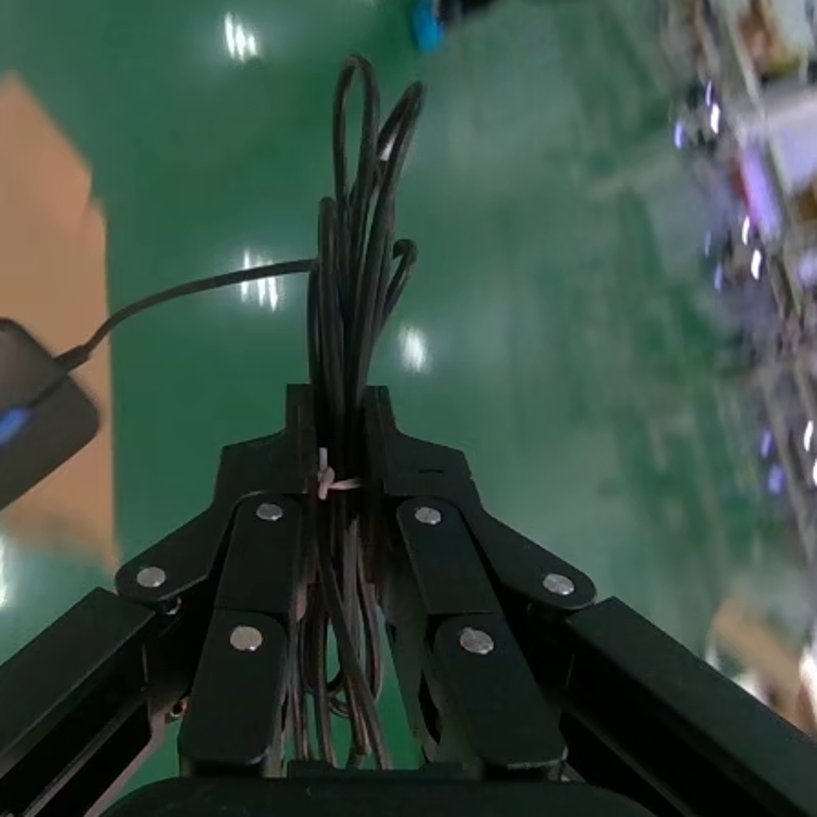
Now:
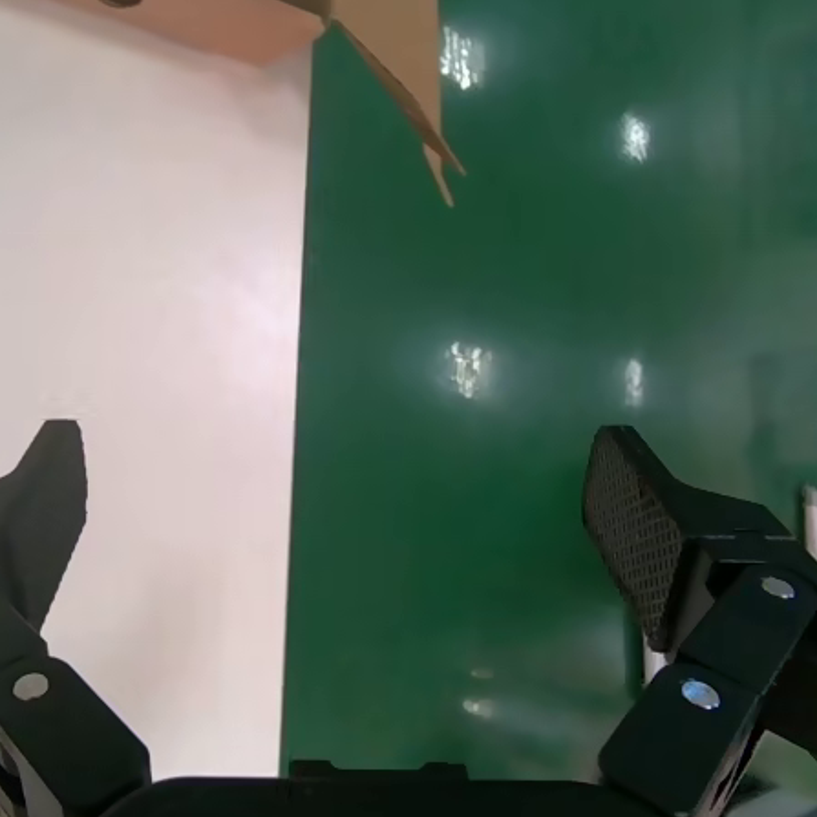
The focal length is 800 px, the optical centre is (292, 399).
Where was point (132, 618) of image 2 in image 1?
out of view
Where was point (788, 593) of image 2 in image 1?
on the gripper
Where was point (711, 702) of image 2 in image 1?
on the gripper
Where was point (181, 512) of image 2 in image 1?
out of view
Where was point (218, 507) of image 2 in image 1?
out of view
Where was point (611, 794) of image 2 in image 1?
on the gripper
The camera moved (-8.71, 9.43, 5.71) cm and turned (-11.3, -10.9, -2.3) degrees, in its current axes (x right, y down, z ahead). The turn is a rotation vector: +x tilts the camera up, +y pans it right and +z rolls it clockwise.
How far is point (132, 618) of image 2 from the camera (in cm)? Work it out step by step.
Match in image 1: out of view, so can't triangulate
Depth ~ 32.0 cm
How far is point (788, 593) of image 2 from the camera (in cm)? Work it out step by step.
Match in image 1: it moves with the camera, so can't triangulate
Depth ~ 9.8 cm
